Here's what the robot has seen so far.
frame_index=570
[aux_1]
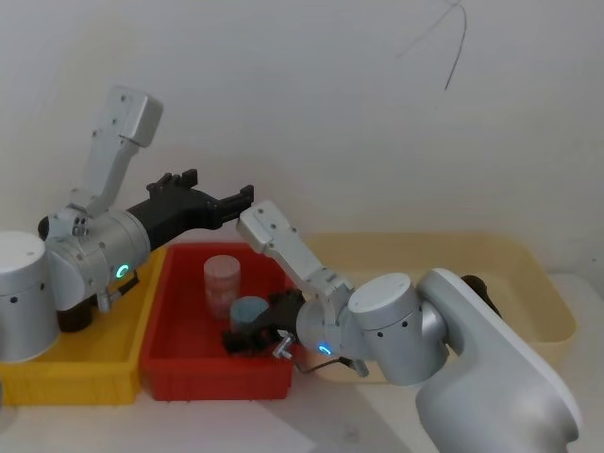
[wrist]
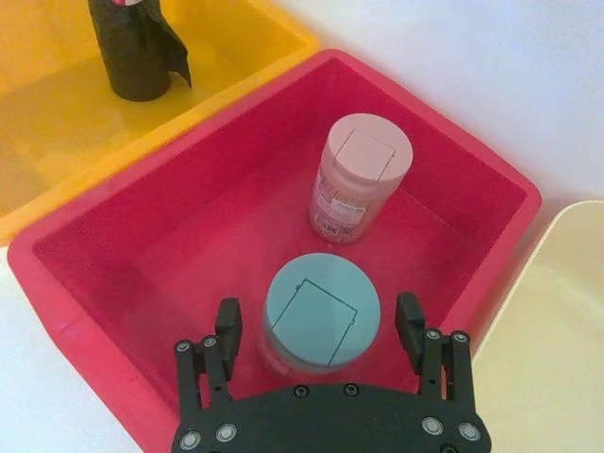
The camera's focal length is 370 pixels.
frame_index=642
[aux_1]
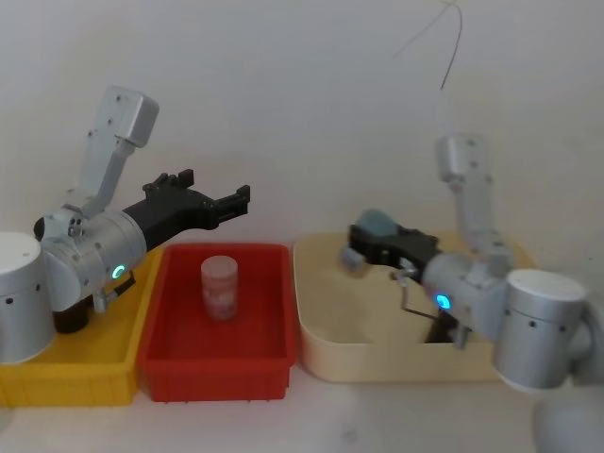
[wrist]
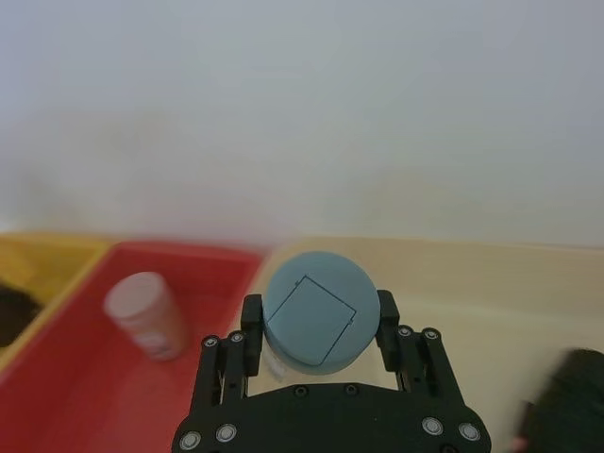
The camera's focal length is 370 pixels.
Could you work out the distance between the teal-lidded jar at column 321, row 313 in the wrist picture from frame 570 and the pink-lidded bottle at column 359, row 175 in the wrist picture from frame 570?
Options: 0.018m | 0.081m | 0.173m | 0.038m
0.081m
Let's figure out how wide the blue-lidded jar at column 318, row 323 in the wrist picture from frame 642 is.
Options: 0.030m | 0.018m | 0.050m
0.050m
